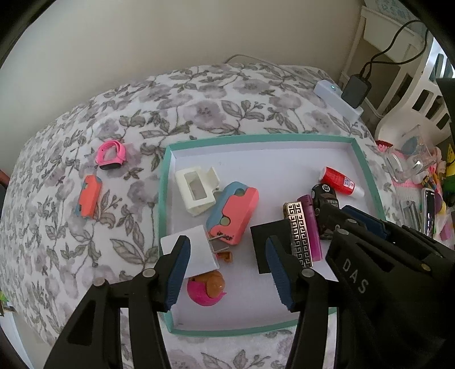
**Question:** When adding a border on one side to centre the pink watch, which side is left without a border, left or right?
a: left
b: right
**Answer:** b

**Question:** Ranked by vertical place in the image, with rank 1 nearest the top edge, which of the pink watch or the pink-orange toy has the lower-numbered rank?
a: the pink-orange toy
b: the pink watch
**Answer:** b

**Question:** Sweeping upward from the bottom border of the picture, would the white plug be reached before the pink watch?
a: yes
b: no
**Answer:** a

